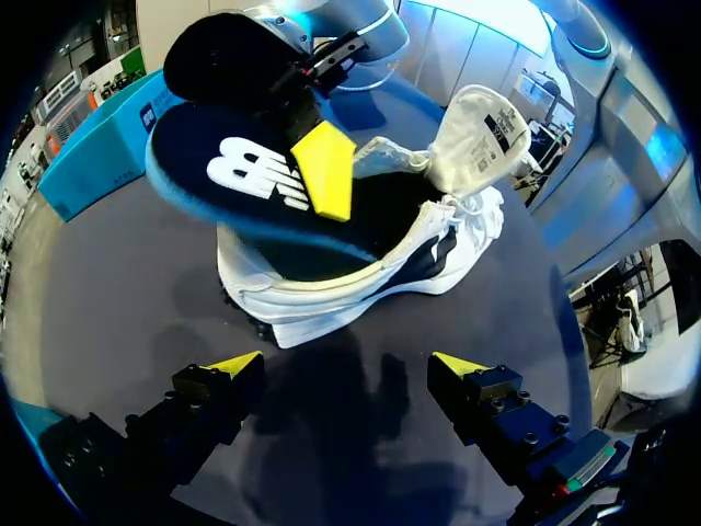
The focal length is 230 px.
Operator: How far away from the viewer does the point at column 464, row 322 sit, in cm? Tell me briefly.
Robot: About 21.0 cm.
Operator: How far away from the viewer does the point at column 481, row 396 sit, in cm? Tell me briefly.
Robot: About 5.6 cm.
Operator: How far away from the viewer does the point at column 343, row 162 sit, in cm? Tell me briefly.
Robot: About 9.0 cm.
